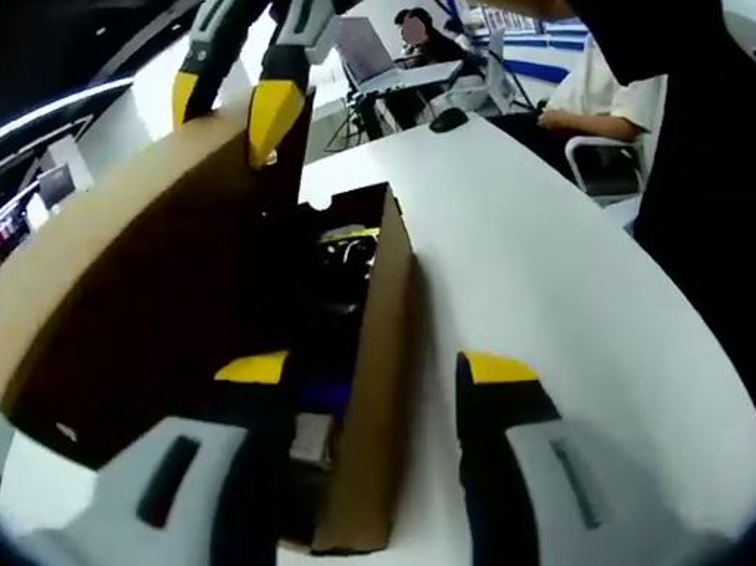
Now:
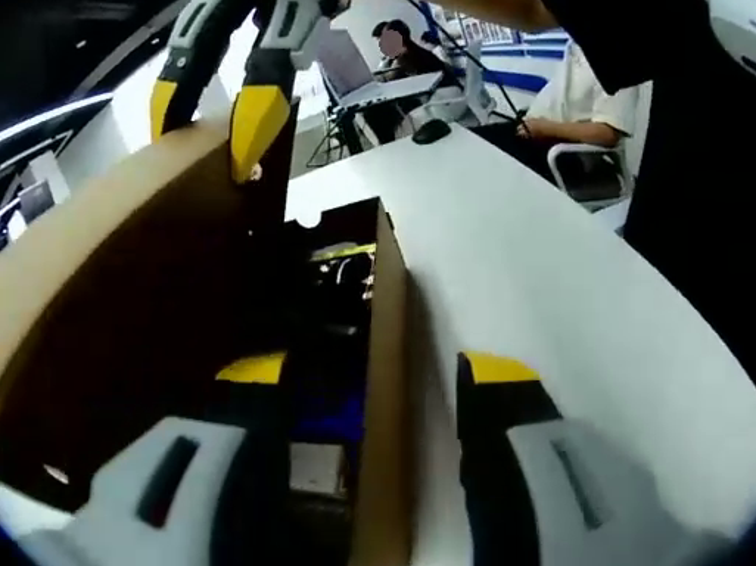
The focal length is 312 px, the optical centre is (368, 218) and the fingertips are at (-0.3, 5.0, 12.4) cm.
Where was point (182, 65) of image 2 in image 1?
[202, 59]
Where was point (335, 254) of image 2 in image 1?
[343, 235]
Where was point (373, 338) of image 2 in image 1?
[367, 320]
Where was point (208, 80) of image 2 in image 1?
[228, 70]
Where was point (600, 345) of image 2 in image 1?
[598, 341]
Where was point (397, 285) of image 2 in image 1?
[400, 268]
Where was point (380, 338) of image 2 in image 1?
[376, 315]
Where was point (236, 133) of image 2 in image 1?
[254, 123]
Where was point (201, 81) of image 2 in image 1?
[220, 73]
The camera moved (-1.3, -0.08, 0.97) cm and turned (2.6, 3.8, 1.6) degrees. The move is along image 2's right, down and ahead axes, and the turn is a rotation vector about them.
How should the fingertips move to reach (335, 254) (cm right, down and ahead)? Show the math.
Match in image 1: (343, 235)
Lens distortion: small
With the camera's turn undone = (343, 235) rotated by (-2.6, -3.8, -1.6) degrees = (323, 250)
Disparity in x = 323 − 335 = -12 px
Pixels from centre = 323 − 368 = -45 px
Depth = (focal length × move right − pixels from centre × move ahead) ÷ disparity = (312 × (-1.3) − (-45) × 0.97) ÷ (-12) = (-405.6 − (-43.65)) ÷ (-12) = -361.95 ÷ (-12) = 30.2 cm
Right of the camera = (x − centre x) × depth ÷ focal length = (335 − 368) × 30.2 ÷ 312 = -3.2 cm
Down from the camera = (y − centre y) × depth ÷ focal length = (254 − 218) × 30.2 ÷ 312 = 3.5 cm
Offset = (right, down, depth) − fingertips = (-3.2, 3.5, 30.2) − (-0.3, 5.0, 12.4) = (-2.9, -1.5, 17.8) cm
Between the fingers? no
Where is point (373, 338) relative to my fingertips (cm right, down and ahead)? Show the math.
Match in image 1: (367, 320)
Lens distortion: small
With the camera's turn undone = (367, 320) rotated by (-2.6, -3.8, -1.6) degrees = (349, 336)
Disparity in x = 349 − 373 = -24 px
Pixels from centre = 349 − 368 = -19 px
Depth = (focal length × move right − pixels from centre × move ahead) ÷ disparity = (312 × (-1.3) − (-19) × 0.97) ÷ (-24) = (-405.6 − (-18.43)) ÷ (-24) = -387.17 ÷ (-24) = 16.1 cm
Right of the camera ≈ 0.3 cm
Down from the camera ≈ 6.6 cm
Offset = (right, down, depth) − fingertips = (0.3, 6.6, 16.1) − (-0.3, 5.0, 12.4) = (0.6, 1.6, 3.7) cm
Between the fingers? no
